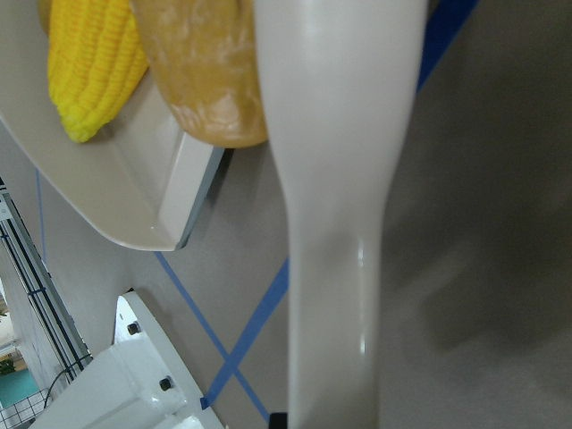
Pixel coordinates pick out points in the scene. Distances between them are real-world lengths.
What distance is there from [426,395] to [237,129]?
0.424ft

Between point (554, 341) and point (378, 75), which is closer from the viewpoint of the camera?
point (378, 75)

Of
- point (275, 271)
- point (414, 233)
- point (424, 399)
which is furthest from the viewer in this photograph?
point (275, 271)

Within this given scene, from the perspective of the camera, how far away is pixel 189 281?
30.4 cm

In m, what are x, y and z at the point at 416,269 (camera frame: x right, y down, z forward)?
(0.048, 0.021, 0.152)

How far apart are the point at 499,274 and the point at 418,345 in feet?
0.16

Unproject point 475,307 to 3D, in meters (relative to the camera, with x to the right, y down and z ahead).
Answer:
(0.064, 0.032, 0.140)

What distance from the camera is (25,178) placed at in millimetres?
634

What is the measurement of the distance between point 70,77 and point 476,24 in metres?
0.19

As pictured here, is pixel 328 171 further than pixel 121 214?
No

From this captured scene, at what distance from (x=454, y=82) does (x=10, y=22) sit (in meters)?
0.26

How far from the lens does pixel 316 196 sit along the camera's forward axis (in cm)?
10.5

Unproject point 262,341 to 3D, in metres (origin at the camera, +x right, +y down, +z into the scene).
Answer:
(-0.015, 0.079, 0.253)

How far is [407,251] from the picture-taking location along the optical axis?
0.15m

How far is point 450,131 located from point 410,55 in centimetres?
4.0

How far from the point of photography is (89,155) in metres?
0.27

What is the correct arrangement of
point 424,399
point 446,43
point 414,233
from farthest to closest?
1. point 424,399
2. point 414,233
3. point 446,43

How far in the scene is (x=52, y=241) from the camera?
62.1 cm

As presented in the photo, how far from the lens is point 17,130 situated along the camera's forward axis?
25.0cm

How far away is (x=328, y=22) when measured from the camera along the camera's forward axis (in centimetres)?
9.2

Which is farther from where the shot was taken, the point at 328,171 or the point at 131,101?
the point at 131,101

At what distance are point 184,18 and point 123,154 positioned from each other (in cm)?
17.0

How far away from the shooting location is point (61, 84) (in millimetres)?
221
